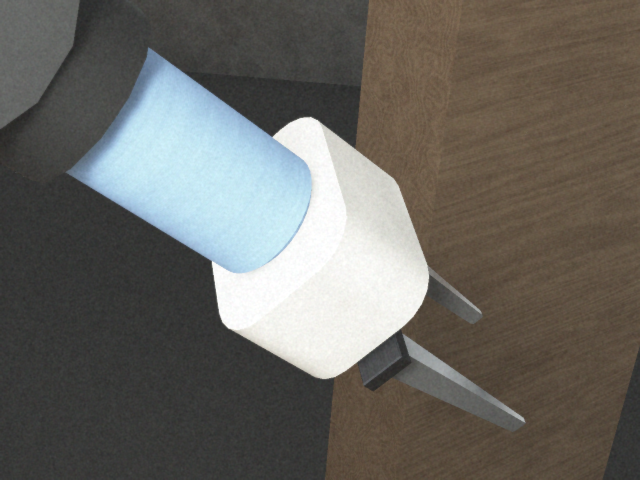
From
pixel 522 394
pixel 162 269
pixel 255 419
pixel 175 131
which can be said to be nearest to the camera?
pixel 175 131

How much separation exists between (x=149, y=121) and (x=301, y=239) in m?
0.066

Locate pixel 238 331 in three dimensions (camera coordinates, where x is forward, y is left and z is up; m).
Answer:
(0.355, 0.027, -0.030)

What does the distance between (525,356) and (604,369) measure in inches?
7.54

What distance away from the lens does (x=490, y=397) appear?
16.05 inches

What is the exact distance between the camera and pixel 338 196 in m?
0.347

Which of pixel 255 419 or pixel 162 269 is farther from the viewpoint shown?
pixel 162 269

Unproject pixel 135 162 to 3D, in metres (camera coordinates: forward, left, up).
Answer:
(0.317, 0.054, 0.023)

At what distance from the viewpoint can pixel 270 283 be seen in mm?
351

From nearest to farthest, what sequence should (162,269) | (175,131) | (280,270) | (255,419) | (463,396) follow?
(175,131), (280,270), (463,396), (255,419), (162,269)

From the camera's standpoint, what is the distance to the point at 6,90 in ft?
0.916

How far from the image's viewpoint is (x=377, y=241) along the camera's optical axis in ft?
1.143

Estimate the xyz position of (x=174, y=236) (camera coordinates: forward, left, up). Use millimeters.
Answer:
(348, 47, 1)

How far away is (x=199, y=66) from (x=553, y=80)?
2168mm

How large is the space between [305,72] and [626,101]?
201.9cm

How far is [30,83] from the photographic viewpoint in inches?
11.12

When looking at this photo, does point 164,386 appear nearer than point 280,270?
No

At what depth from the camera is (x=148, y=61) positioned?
318 mm

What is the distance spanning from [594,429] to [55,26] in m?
1.407

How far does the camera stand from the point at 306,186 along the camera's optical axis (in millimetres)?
353

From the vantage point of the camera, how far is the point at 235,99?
305.5cm

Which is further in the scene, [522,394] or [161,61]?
[522,394]
